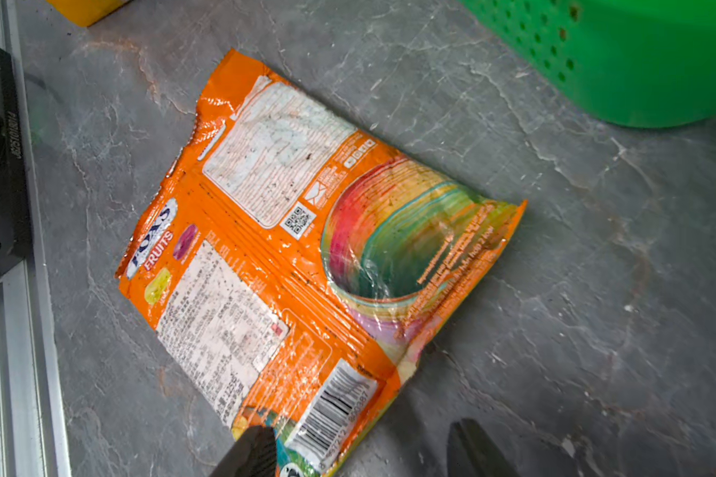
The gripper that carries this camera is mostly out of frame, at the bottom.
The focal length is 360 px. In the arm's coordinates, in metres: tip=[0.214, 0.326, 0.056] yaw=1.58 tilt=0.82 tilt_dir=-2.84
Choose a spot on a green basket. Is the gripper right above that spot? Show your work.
Green basket: at (665, 28)
Going straight down, the gripper lands at: (398, 430)
Offset right in the picture ≈ 0.080 m
Offset up in the picture ≈ 0.091 m
Picture right, in the arm's axes = (cos(yaw), sin(yaw)) = (cos(1.58), sin(1.58)) = (-0.009, 1.000)
Picture up, in the arm's axes = (-sin(yaw), cos(yaw)) = (-1.000, -0.009)
Move = offset right · picture right + offset up · picture up = 0.080 · (-0.009, 1.000) + 0.091 · (-1.000, -0.009) = (-0.092, 0.079) m
Target = tip + move = (0.214, 0.326) + (-0.092, 0.079) = (0.122, 0.405) m
Distance to move = √((-0.092)² + 0.079²) = 0.121 m
Lined up (within 0.02 m)? 0.121 ≥ 0.02, so no
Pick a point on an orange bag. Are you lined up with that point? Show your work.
Orange bag: at (310, 252)
Going straight down, the gripper lands at: (398, 430)
Offset right in the picture ≈ -0.027 m
Offset up in the picture ≈ 0.061 m
Picture right, in the arm's axes = (cos(yaw), sin(yaw)) = (cos(1.58), sin(1.58)) = (-0.009, 1.000)
Picture up, in the arm's axes = (-sin(yaw), cos(yaw)) = (-1.000, -0.009)
Move = offset right · picture right + offset up · picture up = -0.027 · (-0.009, 1.000) + 0.061 · (-1.000, -0.009) = (-0.061, -0.028) m
Target = tip + move = (0.214, 0.326) + (-0.061, -0.028) = (0.153, 0.298) m
Distance to move = √((-0.061)² + (-0.028)²) = 0.067 m
Lined up (within 0.02 m)? 0.067 ≥ 0.02, so no
